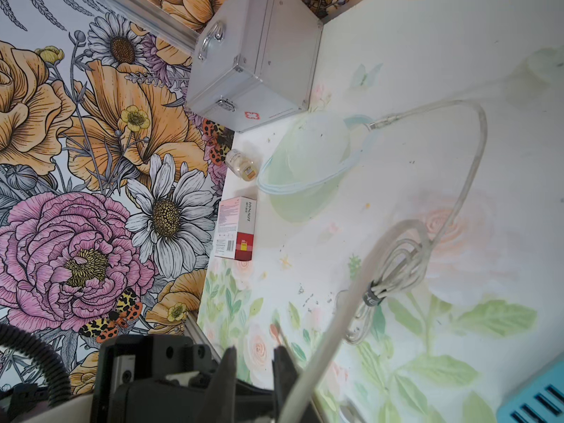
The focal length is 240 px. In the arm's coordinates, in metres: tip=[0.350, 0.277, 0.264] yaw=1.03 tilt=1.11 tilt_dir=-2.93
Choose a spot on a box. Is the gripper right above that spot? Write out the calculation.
Box: at (233, 243)
Where the gripper would land: (461, 316)
Gap right in the picture ≈ -0.362 m
Gap up in the picture ≈ 0.111 m
Picture right, in the arm's axes = (cos(yaw), sin(yaw)) = (cos(1.03), sin(1.03)) = (0.515, 0.857)
Picture up, in the arm's axes = (-sin(yaw), cos(yaw)) = (-0.857, 0.515)
Move = gap right × picture right + gap up × picture up = -0.362 × (0.515, 0.857) + 0.111 × (-0.857, 0.515) = (-0.282, -0.253) m
Target = tip + move = (0.350, 0.277) + (-0.282, -0.253) = (0.068, 0.024) m
Distance to move = √((-0.282)² + (-0.253)²) = 0.379 m
Lined up (within 0.02 m)? 0.379 ≥ 0.02, so no
